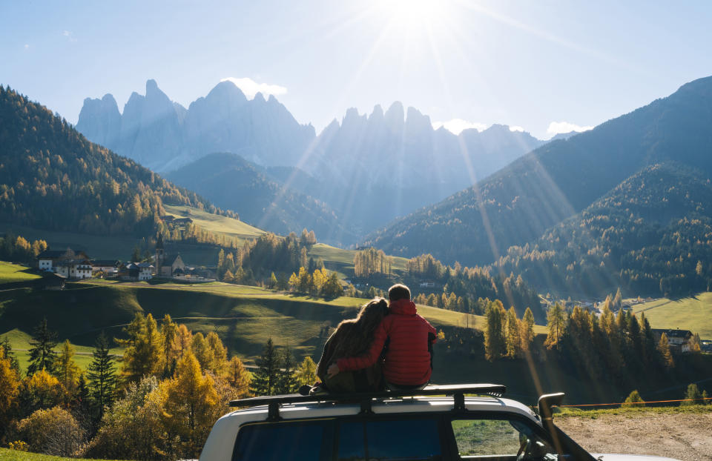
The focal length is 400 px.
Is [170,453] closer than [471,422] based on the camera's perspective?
No

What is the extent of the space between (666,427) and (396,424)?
17878 millimetres

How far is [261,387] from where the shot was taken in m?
55.6

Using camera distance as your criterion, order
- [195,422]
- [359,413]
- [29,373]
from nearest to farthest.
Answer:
[359,413] → [195,422] → [29,373]

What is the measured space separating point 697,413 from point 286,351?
63.2 metres

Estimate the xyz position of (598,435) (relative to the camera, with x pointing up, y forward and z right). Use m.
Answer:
(-8.62, 16.77, 10.18)

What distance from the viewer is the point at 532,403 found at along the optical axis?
73250 millimetres

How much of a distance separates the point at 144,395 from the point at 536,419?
48.2 metres

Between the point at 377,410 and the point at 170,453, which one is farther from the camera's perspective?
the point at 170,453

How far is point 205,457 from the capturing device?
5887 millimetres

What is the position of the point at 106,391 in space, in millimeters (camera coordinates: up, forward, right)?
(-25074, 62000, -38793)

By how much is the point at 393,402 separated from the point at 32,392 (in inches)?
2681

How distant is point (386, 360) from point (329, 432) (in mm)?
1807

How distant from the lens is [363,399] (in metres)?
6.06

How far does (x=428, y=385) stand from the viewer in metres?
7.44

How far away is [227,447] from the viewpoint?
5969 mm

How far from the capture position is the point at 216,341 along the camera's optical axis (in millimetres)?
74625

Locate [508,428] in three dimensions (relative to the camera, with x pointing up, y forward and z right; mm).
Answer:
(-3118, 6270, 2396)

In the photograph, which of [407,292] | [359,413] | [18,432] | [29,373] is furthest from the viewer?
[29,373]

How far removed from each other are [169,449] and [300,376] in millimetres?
27671

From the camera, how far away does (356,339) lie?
6938 millimetres

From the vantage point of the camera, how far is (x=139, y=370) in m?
55.6
